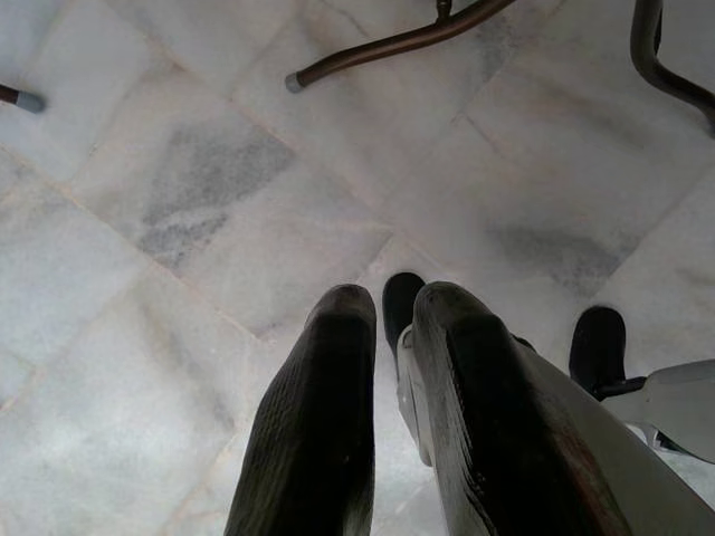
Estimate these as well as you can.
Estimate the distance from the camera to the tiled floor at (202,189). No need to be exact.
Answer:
Approx. 66 cm
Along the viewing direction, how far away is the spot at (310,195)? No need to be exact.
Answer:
Approx. 66 cm
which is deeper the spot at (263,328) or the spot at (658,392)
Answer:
The spot at (263,328)
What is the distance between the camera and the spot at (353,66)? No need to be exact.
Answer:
Approx. 66 cm
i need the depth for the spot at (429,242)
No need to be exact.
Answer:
Approx. 66 cm
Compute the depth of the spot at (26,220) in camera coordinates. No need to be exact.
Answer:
Approx. 67 cm
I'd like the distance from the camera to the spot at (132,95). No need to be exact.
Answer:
Approx. 67 cm
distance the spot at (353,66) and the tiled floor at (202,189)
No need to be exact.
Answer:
Approx. 28 cm
